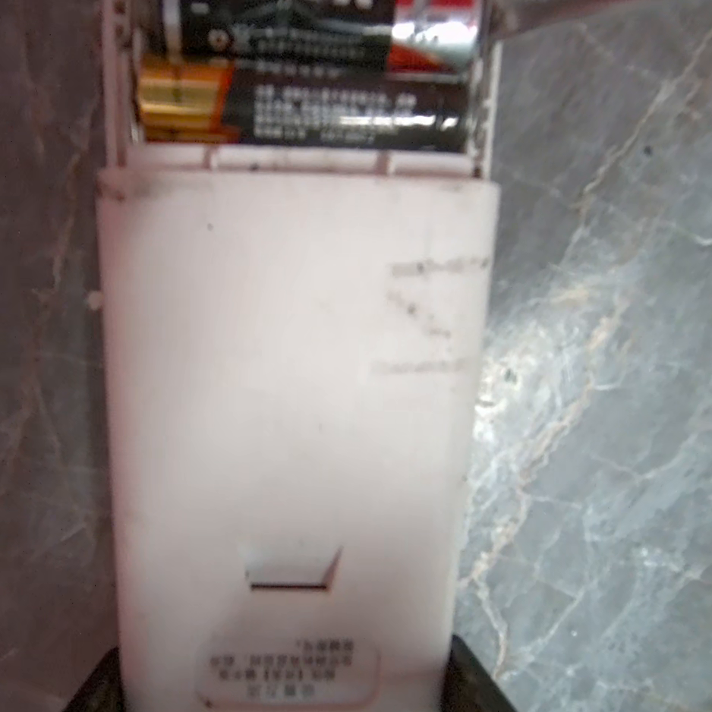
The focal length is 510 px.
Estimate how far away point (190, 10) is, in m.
0.065
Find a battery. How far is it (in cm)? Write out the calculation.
Position in the image: (218, 101)
Edges: (137, 97), (467, 110)
Span in pixels = sqrt((467 - 137)**2 + (110 - 97)**2) = 330 px
Physical span ~ 4.3 cm
Distance from the camera = focal length * physical span / span in pixels = 510 * 4.3 / 330 = 6.6 cm
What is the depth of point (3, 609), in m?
0.095
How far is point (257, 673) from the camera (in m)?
0.078
